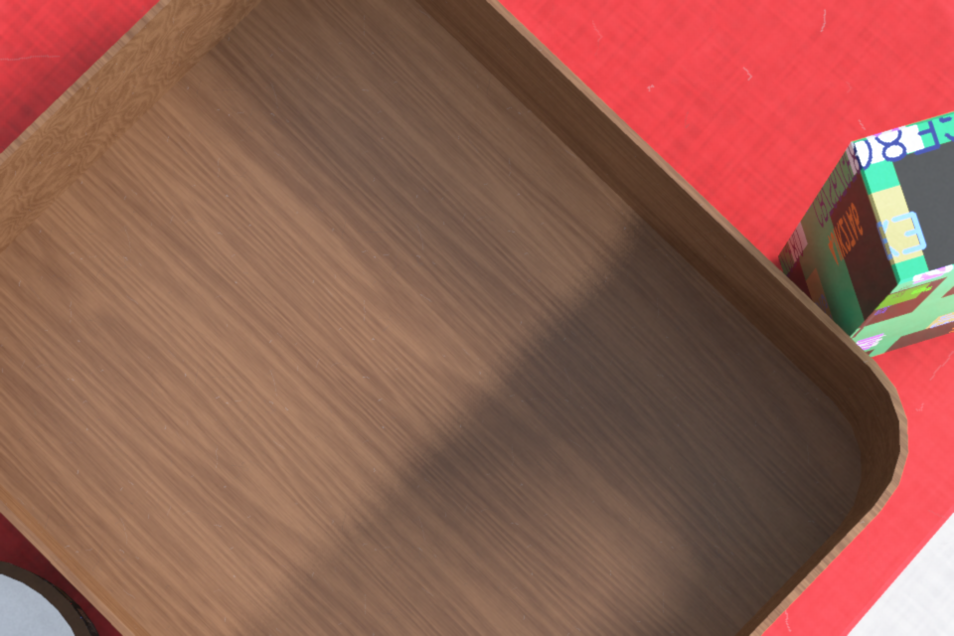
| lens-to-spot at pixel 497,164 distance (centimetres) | 90.9 |
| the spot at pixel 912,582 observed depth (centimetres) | 152.3 |
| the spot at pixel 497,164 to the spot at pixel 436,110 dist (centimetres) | 2.6 |
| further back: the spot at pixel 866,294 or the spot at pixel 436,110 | spot at pixel 436,110 |
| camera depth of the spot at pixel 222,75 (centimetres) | 91.3 |
